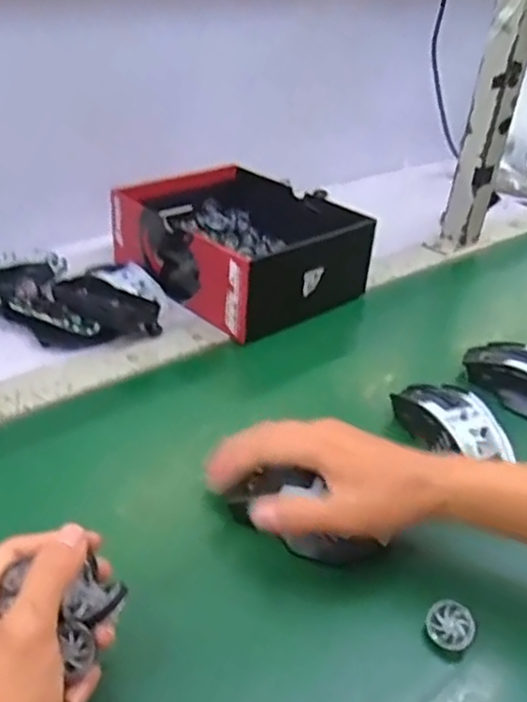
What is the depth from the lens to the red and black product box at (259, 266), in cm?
75.1
